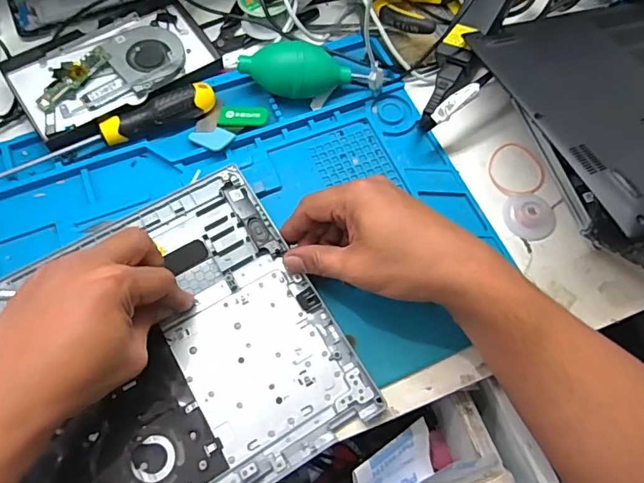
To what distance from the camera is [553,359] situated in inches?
12.03

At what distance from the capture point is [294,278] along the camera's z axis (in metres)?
0.386

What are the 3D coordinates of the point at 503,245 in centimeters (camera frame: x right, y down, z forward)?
(15.4, 0.3, 41.3)

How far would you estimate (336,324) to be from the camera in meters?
0.372

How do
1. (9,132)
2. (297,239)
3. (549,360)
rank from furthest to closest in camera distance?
(9,132), (297,239), (549,360)

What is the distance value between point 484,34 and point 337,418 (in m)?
0.362

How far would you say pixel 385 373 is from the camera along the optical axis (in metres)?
0.375

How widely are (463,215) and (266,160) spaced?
0.599 ft

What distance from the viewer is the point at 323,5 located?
52.1cm

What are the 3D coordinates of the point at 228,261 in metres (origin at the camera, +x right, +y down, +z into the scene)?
(-0.077, 0.016, 0.388)

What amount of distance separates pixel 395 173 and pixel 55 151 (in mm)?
301

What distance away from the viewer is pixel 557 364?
30.6 centimetres

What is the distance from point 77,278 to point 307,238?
176 millimetres

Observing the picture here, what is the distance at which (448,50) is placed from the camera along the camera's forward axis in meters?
0.458

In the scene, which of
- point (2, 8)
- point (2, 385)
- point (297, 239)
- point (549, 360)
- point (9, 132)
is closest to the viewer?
point (2, 385)

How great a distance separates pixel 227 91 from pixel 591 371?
1.239 ft

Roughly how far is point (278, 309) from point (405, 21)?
0.299 metres

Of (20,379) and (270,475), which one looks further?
(270,475)

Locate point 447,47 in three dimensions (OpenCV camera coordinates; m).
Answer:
(0.118, -0.184, 0.457)

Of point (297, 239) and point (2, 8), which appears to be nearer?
point (297, 239)

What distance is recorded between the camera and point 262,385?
355 mm

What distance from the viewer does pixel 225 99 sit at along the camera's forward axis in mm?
455

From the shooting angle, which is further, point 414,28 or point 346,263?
point 414,28
